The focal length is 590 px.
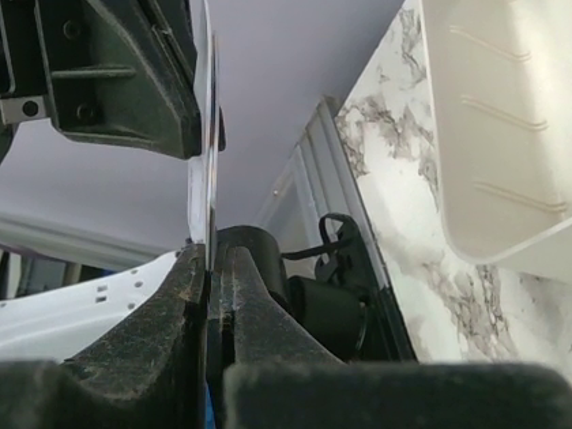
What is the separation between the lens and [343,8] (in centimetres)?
60.5

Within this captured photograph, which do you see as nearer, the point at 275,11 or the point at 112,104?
the point at 112,104

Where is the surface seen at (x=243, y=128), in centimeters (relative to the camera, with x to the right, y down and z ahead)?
(-5.2, -10.1, 69.0)

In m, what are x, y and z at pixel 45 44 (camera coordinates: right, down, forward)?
(-0.086, -0.061, 0.202)

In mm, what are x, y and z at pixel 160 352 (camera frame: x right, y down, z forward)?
(-17, 19, 81)

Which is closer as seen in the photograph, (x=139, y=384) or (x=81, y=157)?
(x=139, y=384)

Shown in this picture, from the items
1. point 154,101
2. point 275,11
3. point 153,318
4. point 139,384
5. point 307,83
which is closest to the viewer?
point 139,384

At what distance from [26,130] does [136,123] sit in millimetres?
526

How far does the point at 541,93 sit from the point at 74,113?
282 millimetres

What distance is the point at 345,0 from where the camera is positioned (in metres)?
0.599

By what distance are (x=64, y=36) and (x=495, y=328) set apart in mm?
288

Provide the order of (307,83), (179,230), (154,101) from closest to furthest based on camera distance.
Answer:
(154,101), (307,83), (179,230)

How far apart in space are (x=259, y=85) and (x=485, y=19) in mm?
311

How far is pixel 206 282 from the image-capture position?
118mm

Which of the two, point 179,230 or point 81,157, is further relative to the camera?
point 179,230

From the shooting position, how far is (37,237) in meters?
0.732

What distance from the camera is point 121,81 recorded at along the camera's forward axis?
7.66 inches

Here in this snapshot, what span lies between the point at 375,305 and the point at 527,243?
23.6cm

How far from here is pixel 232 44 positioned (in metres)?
0.616

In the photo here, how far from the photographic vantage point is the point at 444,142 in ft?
1.047

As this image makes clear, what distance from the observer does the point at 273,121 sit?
0.689 meters

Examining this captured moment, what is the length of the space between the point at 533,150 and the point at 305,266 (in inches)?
11.58

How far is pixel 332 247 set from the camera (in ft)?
1.635
